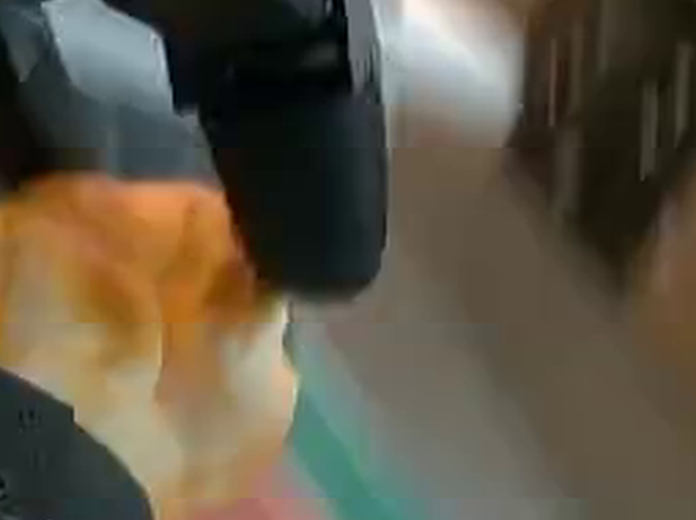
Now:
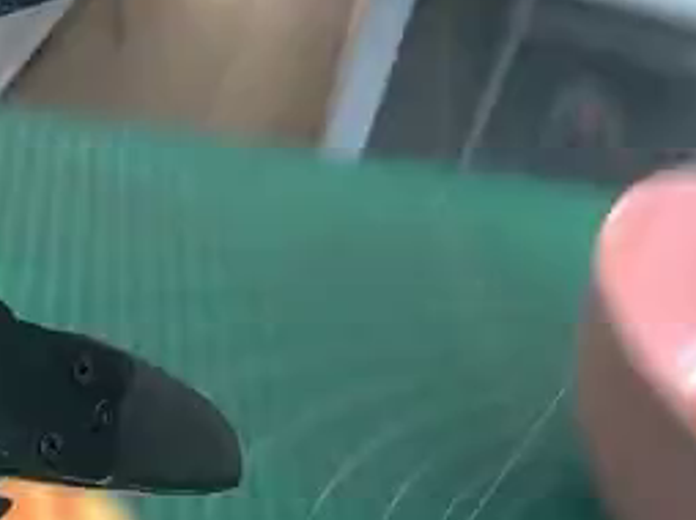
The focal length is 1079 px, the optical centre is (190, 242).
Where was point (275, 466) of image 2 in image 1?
out of view
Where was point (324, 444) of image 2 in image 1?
out of view
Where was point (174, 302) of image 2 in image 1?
out of view
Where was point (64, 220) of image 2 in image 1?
out of view
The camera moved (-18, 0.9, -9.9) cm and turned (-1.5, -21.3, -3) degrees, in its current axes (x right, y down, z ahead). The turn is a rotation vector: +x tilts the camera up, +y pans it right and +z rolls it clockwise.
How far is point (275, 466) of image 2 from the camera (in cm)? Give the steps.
Same point in image 1: out of view, so can't triangulate
Depth ≈ 36.0 cm
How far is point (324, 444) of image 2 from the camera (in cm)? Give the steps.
Same point in image 1: out of view, so can't triangulate
Depth ≈ 37.3 cm
